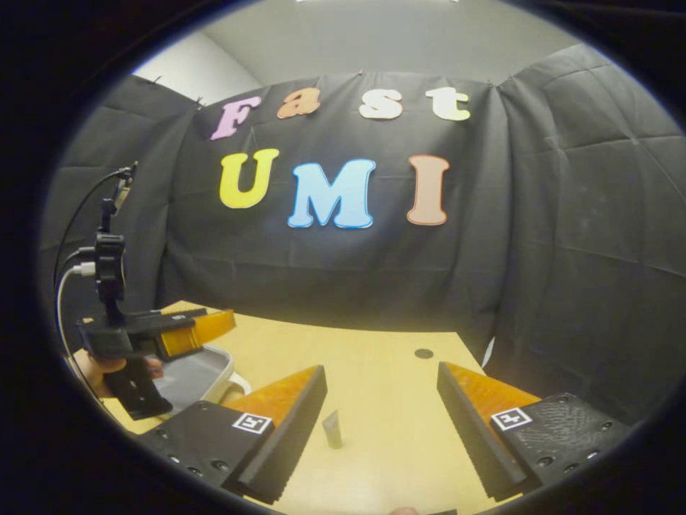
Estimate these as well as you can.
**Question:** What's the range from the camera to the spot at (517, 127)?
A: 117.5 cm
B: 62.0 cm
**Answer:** B

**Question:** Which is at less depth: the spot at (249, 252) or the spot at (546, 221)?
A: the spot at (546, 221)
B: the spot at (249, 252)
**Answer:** A

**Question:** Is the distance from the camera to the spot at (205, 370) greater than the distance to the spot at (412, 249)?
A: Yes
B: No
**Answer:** B

